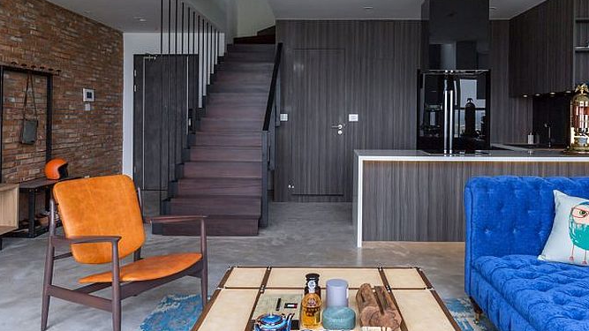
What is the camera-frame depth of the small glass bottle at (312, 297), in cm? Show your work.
Edge pixels: (311, 272), (310, 329)
Physical size parallel to the image plane ≈ 21.5 cm
Apparent size = sqrt((311 - 310)^2 + (329 - 272)^2) = 57 px
Focal length ≈ 530 px
Depth = focal length * physical size / apparent size = 530 * 21.5 / 57 = 199.9 cm
